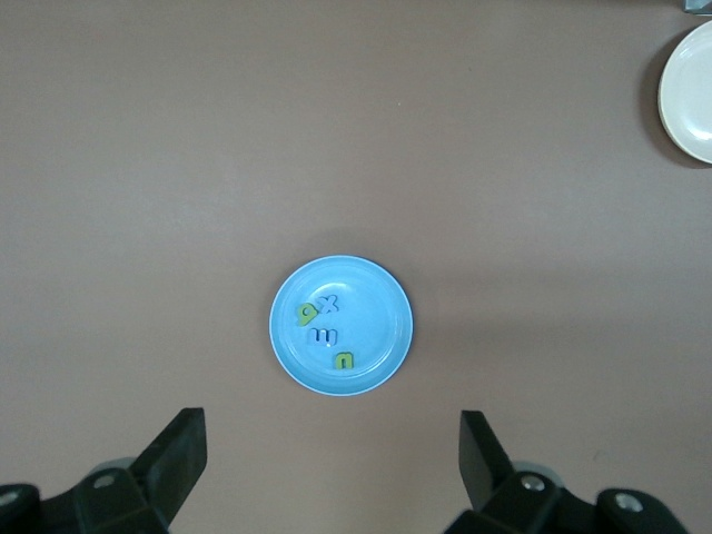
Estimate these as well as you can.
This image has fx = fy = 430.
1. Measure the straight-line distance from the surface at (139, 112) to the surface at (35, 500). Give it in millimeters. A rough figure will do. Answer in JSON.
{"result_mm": 611}
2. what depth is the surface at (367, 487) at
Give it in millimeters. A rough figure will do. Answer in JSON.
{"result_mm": 648}
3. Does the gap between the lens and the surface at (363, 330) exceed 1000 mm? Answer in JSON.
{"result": false}
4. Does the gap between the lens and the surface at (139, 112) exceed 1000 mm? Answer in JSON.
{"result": false}
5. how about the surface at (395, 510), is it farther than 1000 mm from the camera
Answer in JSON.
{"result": false}
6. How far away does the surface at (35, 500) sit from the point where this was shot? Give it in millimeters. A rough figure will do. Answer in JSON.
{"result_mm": 102}
